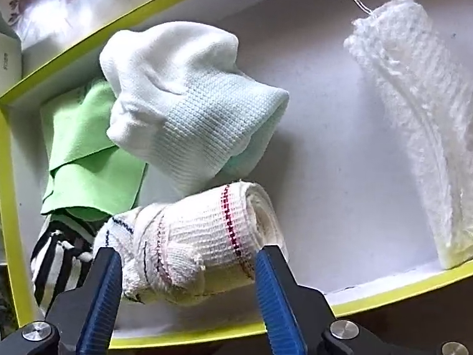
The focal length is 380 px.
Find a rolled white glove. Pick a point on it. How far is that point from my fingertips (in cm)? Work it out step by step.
Where the fingertips would meet: pixel (187, 263), depth ~ 12.9 cm
Rolled white glove: pixel (204, 233), depth ~ 13.7 cm
Forward = object depth - fingertip depth = 13.7 - 12.9 = 0.8 cm
Right of the fingertips ~ 0.6 cm
Down from the fingertips ~ -0.9 cm
Straight-line distance = sqrt(forward**2 + right**2 + down**2) = sqrt(0.8**2 + 0.6**2 + (-0.9)**2) = 1.3 cm
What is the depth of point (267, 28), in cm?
18.3
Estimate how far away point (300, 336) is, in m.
0.08
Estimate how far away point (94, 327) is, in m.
0.08
